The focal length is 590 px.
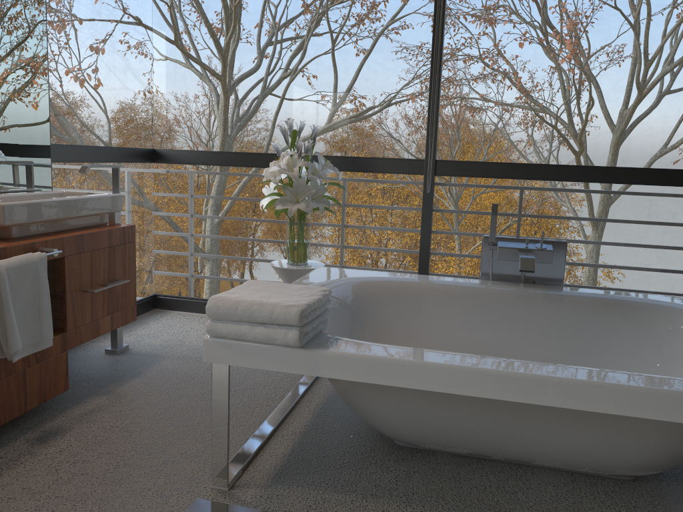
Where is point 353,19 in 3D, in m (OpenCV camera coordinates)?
(0.11, -2.18, 5.58)

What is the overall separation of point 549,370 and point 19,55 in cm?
261

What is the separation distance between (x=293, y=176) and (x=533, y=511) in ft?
6.11

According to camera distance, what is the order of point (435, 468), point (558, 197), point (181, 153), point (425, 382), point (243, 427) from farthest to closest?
point (558, 197) → point (181, 153) → point (243, 427) → point (435, 468) → point (425, 382)

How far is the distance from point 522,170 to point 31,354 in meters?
2.61

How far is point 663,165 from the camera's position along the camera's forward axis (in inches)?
186

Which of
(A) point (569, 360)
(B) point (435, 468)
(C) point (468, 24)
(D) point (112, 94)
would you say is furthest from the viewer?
(D) point (112, 94)

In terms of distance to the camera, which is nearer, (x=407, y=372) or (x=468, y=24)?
(x=407, y=372)

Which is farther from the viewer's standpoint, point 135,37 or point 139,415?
point 135,37

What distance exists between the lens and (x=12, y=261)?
6.70ft

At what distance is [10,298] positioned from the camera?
202cm

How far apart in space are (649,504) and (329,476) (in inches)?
41.1

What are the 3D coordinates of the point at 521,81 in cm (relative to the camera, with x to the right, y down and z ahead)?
(151, -141, 494)

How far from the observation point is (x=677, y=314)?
2.50 meters

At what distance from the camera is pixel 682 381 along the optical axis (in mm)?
1603

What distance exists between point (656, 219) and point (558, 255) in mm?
2337

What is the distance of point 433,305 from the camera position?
9.13 ft

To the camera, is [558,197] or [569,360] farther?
[558,197]

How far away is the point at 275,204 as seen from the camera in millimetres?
3056

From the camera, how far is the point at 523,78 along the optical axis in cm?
502

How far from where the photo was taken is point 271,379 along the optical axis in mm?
2858

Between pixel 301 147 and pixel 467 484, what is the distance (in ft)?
5.92

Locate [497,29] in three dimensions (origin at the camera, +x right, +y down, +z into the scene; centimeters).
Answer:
(136, -193, 517)
